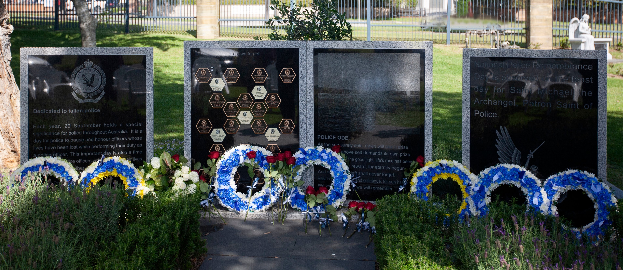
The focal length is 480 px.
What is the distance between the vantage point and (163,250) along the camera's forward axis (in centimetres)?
323

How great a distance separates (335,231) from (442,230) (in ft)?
4.79

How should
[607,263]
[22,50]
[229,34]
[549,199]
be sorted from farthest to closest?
1. [229,34]
2. [22,50]
3. [549,199]
4. [607,263]

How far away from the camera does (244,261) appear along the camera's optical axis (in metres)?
4.22

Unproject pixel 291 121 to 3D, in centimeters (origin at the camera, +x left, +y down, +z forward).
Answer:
(24, -16, 575)

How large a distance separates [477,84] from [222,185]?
10.1 ft

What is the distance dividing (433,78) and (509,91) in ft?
28.8

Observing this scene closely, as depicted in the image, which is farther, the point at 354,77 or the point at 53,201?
the point at 354,77

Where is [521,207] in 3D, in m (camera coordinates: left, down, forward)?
(-1.76, 0.61, 3.97)

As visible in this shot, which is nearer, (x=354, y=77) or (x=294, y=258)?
(x=294, y=258)

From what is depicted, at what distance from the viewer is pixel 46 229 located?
3250mm

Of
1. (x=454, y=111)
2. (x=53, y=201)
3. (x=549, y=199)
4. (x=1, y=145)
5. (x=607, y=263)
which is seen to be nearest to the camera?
(x=607, y=263)

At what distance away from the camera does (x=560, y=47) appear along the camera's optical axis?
1839 centimetres

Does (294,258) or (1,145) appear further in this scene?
(1,145)

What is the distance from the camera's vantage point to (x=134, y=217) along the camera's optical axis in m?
3.99

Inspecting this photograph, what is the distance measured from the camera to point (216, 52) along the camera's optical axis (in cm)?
573

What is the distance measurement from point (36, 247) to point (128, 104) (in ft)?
9.80

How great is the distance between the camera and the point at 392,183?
18.3ft

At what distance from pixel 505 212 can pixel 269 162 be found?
8.06 ft

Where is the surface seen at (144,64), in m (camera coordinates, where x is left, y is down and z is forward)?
(2.01, -0.85, 5.71)

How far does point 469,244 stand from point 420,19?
18303 millimetres

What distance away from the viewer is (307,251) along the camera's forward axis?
14.6 ft

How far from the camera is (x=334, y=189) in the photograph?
5.32 metres
